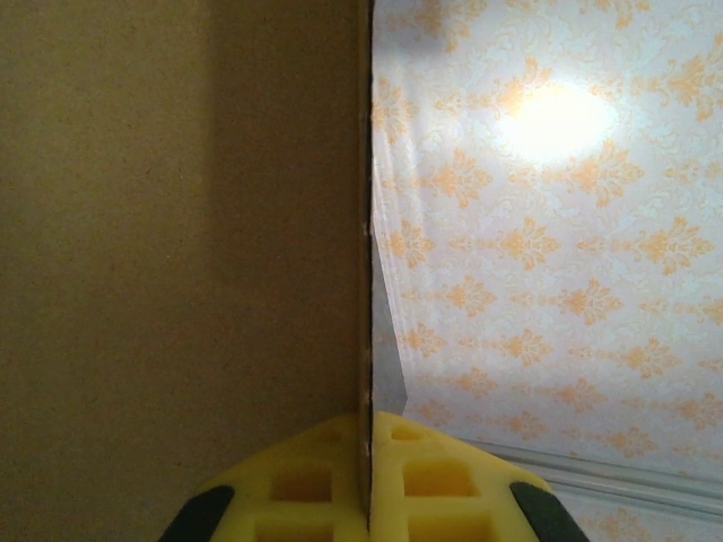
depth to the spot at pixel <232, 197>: 10.4 centimetres.
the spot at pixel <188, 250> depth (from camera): 10.8 centimetres.
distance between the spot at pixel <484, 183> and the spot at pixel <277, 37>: 35.0 centimetres.
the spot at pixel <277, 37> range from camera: 9.4 centimetres.
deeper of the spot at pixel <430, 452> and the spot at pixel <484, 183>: The spot at pixel <484, 183>.
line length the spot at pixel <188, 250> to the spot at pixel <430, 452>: 7.4 centimetres.
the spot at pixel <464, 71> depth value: 36.6 centimetres.
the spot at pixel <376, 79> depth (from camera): 39.2 centimetres.
